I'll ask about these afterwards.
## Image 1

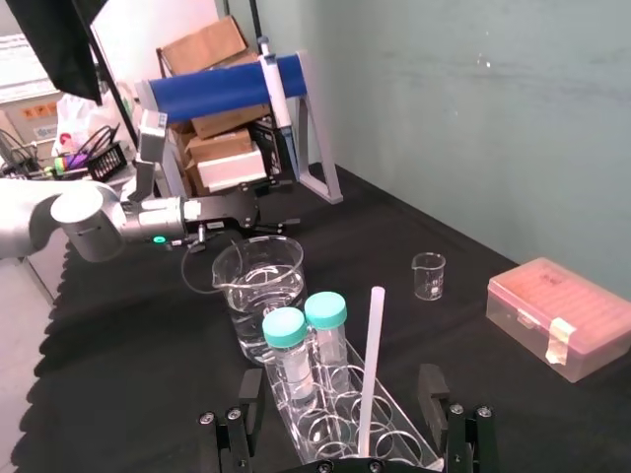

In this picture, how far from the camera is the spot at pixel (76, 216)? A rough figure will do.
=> The depth is 18 inches.
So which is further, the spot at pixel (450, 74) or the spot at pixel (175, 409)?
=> Probably the spot at pixel (450, 74).
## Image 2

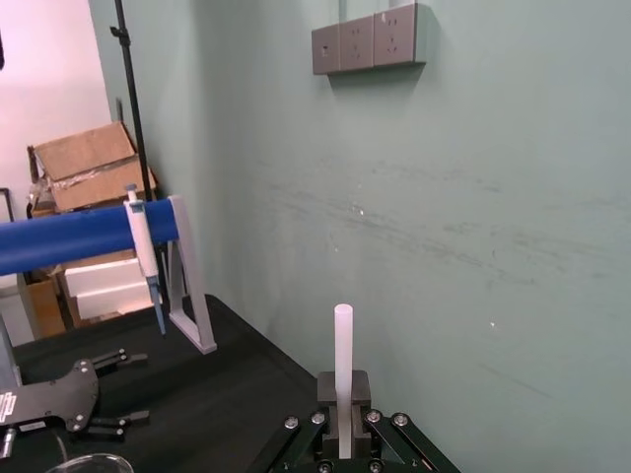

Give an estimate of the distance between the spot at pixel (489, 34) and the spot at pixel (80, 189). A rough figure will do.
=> approx 62 inches
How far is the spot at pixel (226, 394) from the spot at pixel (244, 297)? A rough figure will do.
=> Around 33 inches, point to point.
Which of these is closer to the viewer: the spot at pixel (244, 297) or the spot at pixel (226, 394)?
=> The spot at pixel (226, 394), by the look of it.
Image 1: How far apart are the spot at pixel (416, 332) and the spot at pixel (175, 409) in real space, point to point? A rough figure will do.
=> I'd say 11 inches.
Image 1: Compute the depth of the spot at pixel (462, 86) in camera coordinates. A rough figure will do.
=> Close to 34 inches.
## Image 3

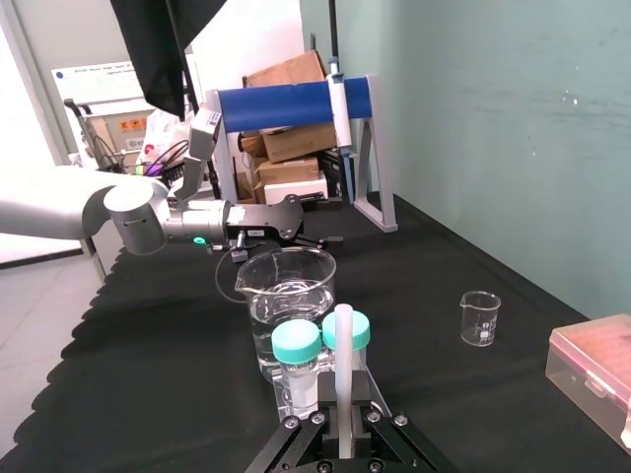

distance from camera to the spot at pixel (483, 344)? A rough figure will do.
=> The camera is 17 inches from the spot at pixel (483, 344).
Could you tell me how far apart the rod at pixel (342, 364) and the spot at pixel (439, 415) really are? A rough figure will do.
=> 10 inches
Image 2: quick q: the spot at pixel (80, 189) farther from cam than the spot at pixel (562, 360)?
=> Yes
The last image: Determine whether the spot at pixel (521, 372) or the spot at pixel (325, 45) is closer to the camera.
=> The spot at pixel (521, 372) is in front.
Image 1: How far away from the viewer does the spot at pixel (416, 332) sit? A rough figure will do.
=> Approximately 18 inches.
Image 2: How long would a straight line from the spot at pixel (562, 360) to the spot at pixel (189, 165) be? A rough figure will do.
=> It's about 56 inches.
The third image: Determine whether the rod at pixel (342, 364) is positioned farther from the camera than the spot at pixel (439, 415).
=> No
